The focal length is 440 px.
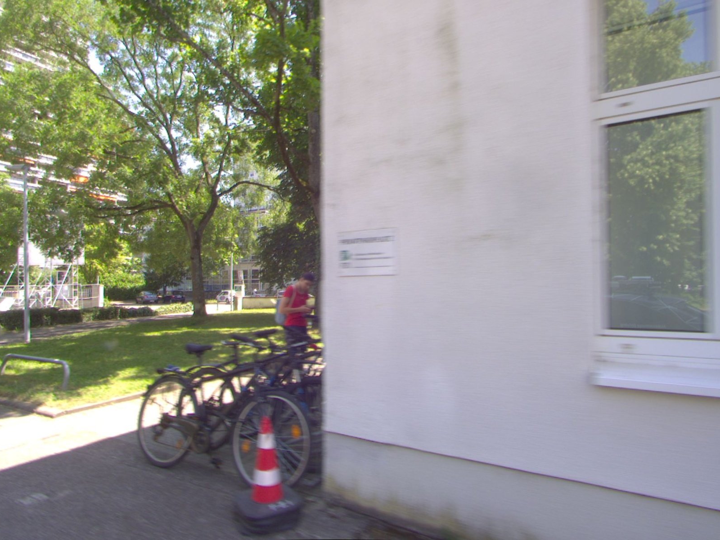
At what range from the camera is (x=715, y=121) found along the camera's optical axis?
7.84 feet

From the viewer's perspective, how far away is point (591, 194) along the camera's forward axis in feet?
7.46

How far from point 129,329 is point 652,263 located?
49.4ft

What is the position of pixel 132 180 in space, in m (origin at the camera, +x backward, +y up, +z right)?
(-14.28, 2.85, -7.58)

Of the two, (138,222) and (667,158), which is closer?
(667,158)

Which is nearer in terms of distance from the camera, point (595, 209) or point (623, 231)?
point (595, 209)

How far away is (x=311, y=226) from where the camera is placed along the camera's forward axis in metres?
20.4

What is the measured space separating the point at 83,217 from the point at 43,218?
2065 millimetres

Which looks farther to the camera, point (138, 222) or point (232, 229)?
point (232, 229)

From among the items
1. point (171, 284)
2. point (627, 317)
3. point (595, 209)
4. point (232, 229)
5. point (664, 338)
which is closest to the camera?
point (595, 209)

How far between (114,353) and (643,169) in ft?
30.9

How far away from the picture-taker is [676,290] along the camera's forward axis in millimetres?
2854

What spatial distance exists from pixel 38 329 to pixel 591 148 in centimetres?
1802

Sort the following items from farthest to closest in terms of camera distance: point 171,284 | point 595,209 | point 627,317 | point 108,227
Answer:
point 171,284
point 108,227
point 627,317
point 595,209

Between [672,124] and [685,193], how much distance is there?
42 cm

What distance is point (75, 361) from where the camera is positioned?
26.2 feet

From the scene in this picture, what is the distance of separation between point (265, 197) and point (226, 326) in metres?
10.7

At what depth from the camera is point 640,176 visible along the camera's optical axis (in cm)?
296

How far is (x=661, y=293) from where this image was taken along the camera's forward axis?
9.46 feet

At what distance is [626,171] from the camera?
9.76ft

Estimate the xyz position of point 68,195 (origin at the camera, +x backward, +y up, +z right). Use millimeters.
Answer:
(-14853, 2520, -10197)

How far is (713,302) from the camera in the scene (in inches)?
108

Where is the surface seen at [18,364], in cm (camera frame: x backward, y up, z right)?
(-744, -160, -607)
